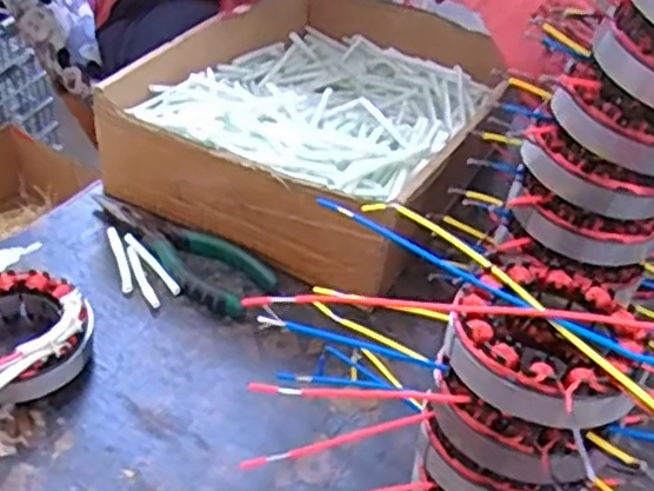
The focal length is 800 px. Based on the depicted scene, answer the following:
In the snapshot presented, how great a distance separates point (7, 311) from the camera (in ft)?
1.584

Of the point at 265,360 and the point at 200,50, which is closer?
the point at 265,360

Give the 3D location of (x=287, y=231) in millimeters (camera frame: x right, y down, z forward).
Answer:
(-26, -9, 539)

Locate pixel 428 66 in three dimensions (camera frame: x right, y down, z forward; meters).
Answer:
(0.094, -0.166, 0.746)

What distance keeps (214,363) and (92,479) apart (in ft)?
0.342

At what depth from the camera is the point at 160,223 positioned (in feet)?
1.884

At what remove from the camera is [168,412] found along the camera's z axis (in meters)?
0.458

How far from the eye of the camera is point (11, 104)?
4.233 feet

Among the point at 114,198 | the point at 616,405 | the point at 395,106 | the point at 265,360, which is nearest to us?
the point at 616,405

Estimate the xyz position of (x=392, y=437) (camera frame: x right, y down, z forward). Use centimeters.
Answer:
(3.7, 11.0, 46.6)

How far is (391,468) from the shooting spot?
0.447 m

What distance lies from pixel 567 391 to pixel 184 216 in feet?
1.055

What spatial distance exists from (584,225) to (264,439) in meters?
0.214

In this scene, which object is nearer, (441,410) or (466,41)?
(441,410)

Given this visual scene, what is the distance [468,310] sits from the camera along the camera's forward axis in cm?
36.3

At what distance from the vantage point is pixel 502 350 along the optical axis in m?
0.345

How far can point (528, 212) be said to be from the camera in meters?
0.457

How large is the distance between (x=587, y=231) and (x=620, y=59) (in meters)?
0.093

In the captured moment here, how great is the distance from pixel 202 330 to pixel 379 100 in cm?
31.3

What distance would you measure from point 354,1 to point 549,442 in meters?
0.535

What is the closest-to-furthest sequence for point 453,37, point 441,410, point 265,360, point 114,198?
point 441,410, point 265,360, point 114,198, point 453,37

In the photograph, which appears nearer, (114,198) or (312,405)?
(312,405)

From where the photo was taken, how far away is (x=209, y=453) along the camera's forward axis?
443 millimetres
